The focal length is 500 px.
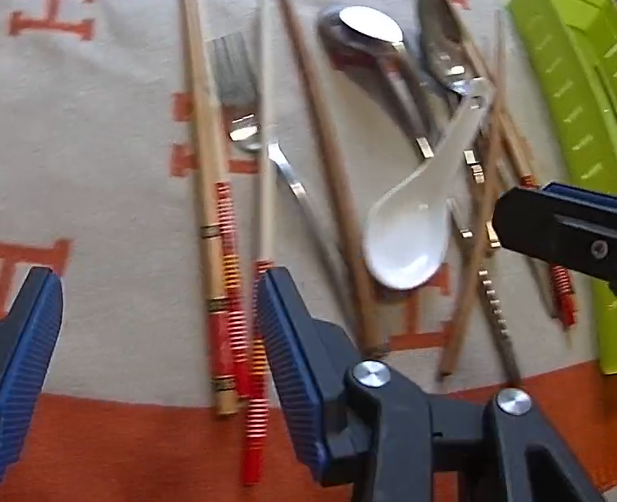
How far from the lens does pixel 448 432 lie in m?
0.09

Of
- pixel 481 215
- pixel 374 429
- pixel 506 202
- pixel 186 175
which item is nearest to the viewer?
pixel 374 429

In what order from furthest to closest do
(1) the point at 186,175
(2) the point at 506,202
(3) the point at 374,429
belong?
(1) the point at 186,175 > (2) the point at 506,202 > (3) the point at 374,429

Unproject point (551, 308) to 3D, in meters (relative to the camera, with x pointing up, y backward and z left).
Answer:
(-0.038, -0.261, -0.140)

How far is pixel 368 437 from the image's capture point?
8.2 cm

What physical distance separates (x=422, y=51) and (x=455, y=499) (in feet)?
0.78

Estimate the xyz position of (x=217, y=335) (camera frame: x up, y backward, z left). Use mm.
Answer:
(-33, -191, 34)

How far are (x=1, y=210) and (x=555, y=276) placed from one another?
28.3 cm

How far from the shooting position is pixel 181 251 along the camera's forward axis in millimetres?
200

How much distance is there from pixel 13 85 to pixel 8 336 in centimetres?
16.4

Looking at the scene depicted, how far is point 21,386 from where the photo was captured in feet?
0.26

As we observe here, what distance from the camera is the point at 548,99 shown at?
318mm

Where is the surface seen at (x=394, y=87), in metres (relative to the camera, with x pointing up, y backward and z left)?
(0.086, -0.264, -0.050)

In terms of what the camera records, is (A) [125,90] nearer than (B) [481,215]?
Yes

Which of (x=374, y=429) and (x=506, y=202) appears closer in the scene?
(x=374, y=429)

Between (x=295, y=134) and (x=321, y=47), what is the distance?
6.2 centimetres

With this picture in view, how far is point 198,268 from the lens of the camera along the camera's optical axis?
0.656ft

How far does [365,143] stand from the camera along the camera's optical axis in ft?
0.82

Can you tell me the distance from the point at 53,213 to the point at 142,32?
108 mm

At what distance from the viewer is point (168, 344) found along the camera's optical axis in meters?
0.19

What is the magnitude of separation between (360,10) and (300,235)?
0.14 m

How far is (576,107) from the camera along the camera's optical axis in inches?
11.44

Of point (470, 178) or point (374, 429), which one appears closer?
point (374, 429)
